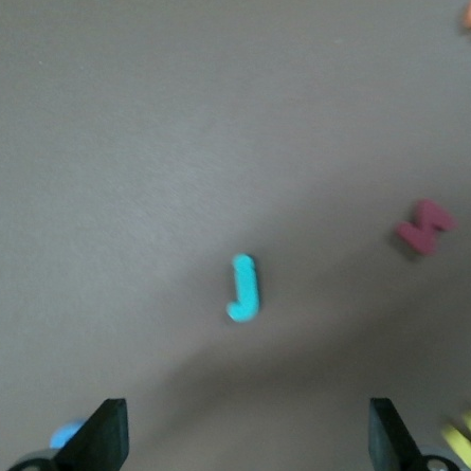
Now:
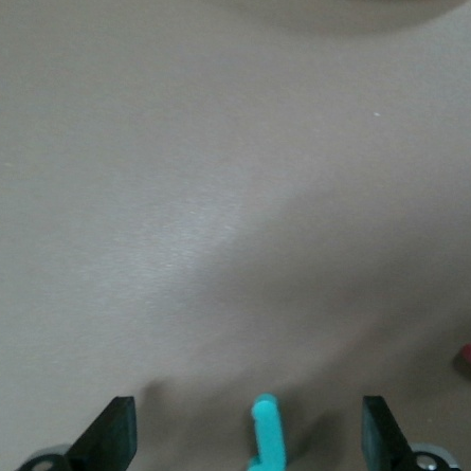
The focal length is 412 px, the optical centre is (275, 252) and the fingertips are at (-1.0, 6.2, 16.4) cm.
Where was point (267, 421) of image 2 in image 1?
[244, 272]
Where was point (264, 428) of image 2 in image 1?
[242, 277]
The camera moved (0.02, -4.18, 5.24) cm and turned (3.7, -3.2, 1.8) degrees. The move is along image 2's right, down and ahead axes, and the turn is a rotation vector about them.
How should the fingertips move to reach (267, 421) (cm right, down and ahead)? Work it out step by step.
In image 1: (244, 272)
Lens distortion: small
Without the rotation = (244, 272) rotated by (-3.7, 3.2, -1.8) degrees = (268, 299)
Shift in y = 299 - 421 = -122 px
Pixels from centre = 299 - 252 = 47 px
Depth = (focal length * move down - pixels from centre * move ahead) / shift = (412 * (-4.18) - 47 * 5.24) / (-122) = (-1722.16 - 246.28) / (-122) = -1968.44 / (-122) = 16.1 cm
Right of the camera = (x - centre x) * depth / focal length = (267 - 275) * 16.1 / 412 = -0.3 cm
Down from the camera = (y - centre y) * depth / focal length = (421 - 252) * 16.1 / 412 = 6.6 cm
Offset = (right, down, depth) - fingertips = (-0.3, 6.6, 16.1) - (-1.0, 6.2, 16.4) = (0.7, 0.4, -0.3) cm
Between the fingers? yes
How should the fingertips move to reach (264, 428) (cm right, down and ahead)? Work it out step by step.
In image 1: (242, 277)
Lens distortion: small
Without the rotation = (242, 277) rotated by (-3.7, 3.2, -1.8) degrees = (266, 304)
Shift in y = 304 - 428 = -124 px
Pixels from centre = 304 - 252 = 52 px
Depth = (focal length * move down - pixels from centre * move ahead) / shift = (412 * (-4.18) - 52 * 5.24) / (-124) = (-1722.16 - 272.48) / (-124) = -1994.64 / (-124) = 16.1 cm
Right of the camera = (x - centre x) * depth / focal length = (264 - 275) * 16.1 / 412 = -0.4 cm
Down from the camera = (y - centre y) * depth / focal length = (428 - 252) * 16.1 / 412 = 6.9 cm
Offset = (right, down, depth) - fingertips = (-0.4, 6.9, 16.1) - (-1.0, 6.2, 16.4) = (0.6, 0.7, -0.3) cm
Between the fingers? yes
